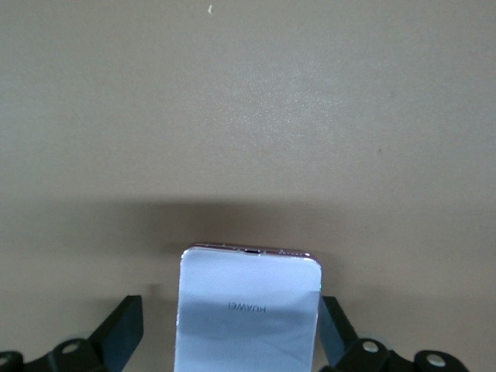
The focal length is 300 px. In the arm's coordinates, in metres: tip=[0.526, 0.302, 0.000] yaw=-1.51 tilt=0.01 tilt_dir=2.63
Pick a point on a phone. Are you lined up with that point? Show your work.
Phone: pixel (249, 305)
Going straight down, the gripper lands at: (231, 302)
Error right in the image ≈ 0.010 m
Error up in the image ≈ 0.002 m
Image right, in the arm's axes = (cos(yaw), sin(yaw)) = (cos(-1.51), sin(-1.51)) = (0.061, -0.998)
Image up, in the arm's axes = (-sin(yaw), cos(yaw)) = (0.998, 0.061)
Move = error right × image right + error up × image up = 0.010 × (0.061, -0.998) + 0.002 × (0.998, 0.061) = (0.003, -0.010) m
Target = tip + move = (0.526, 0.302) + (0.003, -0.010) = (0.529, 0.292) m
Distance to move = √(0.003² + (-0.010)²) = 0.010 m
Lined up (within 0.02 m)? 0.010 < 0.02, so yes
